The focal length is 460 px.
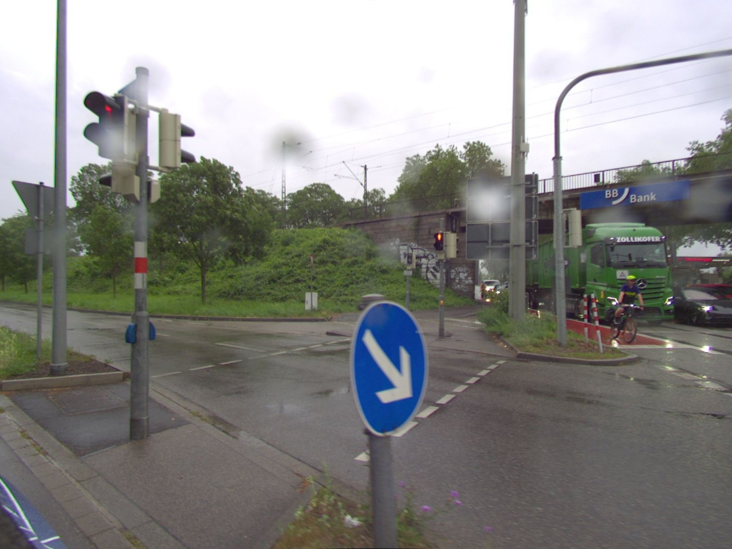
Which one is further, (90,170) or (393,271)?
(90,170)

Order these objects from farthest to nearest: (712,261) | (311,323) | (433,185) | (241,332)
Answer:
(712,261) > (433,185) > (311,323) > (241,332)

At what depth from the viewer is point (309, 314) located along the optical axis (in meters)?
21.5

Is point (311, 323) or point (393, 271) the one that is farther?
point (393, 271)

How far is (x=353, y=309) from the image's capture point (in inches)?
995

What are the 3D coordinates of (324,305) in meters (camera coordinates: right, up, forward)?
(-2.39, -1.73, 26.45)

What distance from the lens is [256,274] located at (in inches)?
1340

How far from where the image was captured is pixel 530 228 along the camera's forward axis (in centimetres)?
1394

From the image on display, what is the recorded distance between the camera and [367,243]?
3540cm

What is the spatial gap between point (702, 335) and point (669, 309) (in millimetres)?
2406

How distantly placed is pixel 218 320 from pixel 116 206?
38.5m

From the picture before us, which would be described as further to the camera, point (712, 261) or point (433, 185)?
point (712, 261)

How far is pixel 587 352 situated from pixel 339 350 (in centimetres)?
574

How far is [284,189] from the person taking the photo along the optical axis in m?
42.8

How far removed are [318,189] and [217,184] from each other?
53744mm

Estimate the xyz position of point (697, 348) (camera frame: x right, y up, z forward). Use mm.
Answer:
(7731, -1685, 10487)

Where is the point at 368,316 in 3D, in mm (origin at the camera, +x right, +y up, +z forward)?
(121, -2070, 22971)

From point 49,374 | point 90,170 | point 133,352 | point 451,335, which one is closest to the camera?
point 49,374

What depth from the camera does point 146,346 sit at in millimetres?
11709

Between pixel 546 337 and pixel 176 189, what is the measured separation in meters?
21.9

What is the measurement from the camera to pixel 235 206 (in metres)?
25.5

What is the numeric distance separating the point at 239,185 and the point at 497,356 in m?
20.4

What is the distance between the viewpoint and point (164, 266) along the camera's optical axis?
47.9 m
